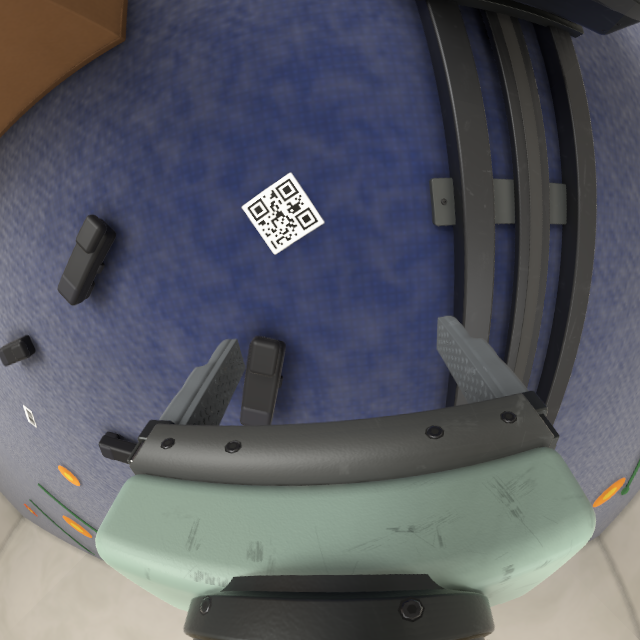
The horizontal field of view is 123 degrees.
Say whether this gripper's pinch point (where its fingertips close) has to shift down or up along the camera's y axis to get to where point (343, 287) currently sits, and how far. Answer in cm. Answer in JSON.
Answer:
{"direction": "up", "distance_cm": 5.5}

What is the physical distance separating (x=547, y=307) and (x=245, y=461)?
1.623 ft

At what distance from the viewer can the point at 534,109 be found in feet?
0.806

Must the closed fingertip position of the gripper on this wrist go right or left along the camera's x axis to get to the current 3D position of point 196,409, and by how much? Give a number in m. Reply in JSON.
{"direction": "left", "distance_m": 0.059}

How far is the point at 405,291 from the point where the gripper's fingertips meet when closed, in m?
0.248

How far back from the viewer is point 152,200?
344 mm

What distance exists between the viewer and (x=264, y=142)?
1.033 feet

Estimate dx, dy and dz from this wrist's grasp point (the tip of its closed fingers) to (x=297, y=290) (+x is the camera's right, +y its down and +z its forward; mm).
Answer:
(-39, -52, 226)

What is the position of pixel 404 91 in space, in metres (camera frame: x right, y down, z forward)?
(0.103, -0.278, 0.280)

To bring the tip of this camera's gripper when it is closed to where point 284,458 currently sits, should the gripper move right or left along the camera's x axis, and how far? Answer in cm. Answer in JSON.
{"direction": "left", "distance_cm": 1.8}

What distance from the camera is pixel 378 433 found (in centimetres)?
6.8

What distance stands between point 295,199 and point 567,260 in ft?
1.306

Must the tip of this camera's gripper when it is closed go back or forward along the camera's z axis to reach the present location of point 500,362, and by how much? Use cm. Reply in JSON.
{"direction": "back", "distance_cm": 5.8}

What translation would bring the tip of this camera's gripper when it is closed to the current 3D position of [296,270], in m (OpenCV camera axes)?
(-0.040, -0.077, 0.216)

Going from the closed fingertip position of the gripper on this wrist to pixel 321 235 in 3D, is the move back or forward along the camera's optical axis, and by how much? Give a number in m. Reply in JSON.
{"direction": "forward", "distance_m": 0.196}

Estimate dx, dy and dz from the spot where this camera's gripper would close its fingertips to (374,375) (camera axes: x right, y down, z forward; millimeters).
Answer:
(71, 70, 273)

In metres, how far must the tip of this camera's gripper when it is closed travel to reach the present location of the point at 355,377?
0.289

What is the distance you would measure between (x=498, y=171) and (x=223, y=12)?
43.1 centimetres

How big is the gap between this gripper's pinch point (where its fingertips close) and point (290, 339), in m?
0.261

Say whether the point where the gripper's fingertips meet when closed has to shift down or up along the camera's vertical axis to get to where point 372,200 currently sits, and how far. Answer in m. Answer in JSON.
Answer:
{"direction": "up", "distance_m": 0.158}
